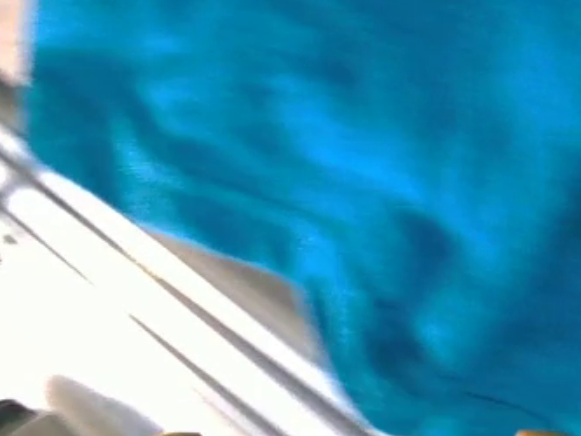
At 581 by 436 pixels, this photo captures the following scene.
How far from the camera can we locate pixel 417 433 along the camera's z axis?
139mm

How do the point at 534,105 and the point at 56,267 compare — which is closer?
the point at 534,105

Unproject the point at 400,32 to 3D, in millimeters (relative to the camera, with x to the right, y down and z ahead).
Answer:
(19, -31, 114)

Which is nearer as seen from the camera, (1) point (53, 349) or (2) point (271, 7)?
(2) point (271, 7)

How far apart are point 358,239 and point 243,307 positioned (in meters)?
0.070

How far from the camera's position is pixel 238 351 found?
0.689ft

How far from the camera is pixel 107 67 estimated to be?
6.39 inches

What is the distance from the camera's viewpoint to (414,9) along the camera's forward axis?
11.1 centimetres

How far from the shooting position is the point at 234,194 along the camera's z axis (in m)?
0.154

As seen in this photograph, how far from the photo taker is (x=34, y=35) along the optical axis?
0.559 feet

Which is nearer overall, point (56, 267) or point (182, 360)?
point (182, 360)

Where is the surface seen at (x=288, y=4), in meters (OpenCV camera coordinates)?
(0.000, -0.040, 0.126)

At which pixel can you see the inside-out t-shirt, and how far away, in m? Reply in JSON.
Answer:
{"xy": [485, 102], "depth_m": 0.108}

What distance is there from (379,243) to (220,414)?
0.417 feet

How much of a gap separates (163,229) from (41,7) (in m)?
0.059

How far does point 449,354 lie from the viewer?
123 mm

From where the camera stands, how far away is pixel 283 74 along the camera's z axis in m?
0.133

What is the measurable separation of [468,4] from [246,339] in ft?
0.420
